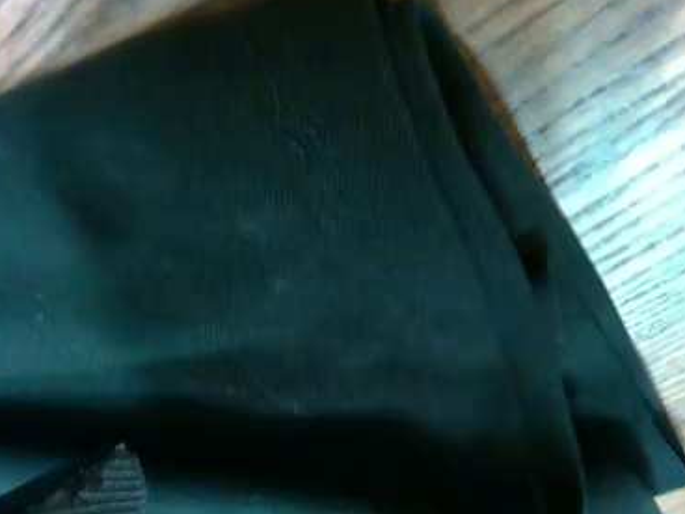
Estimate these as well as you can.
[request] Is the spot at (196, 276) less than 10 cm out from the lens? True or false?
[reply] False
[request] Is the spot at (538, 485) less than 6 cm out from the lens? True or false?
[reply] False
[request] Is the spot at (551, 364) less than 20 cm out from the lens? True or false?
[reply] True
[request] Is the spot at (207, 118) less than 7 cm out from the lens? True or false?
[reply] False
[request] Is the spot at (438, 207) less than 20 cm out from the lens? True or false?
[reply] True
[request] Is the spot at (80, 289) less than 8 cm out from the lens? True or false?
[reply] False
